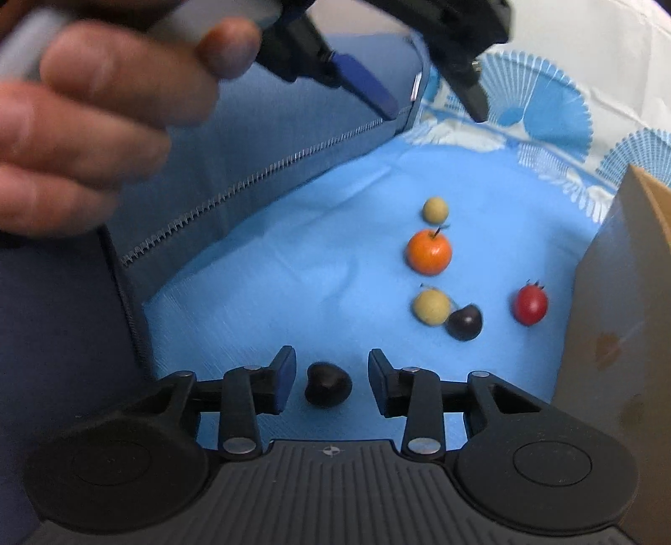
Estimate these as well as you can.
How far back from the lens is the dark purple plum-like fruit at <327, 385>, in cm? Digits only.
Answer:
16.1
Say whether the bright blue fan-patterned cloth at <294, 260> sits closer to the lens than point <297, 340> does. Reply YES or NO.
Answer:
NO
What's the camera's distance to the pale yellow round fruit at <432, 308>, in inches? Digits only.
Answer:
8.6
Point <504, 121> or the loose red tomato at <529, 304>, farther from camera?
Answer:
point <504, 121>
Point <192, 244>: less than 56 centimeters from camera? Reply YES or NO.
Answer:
YES
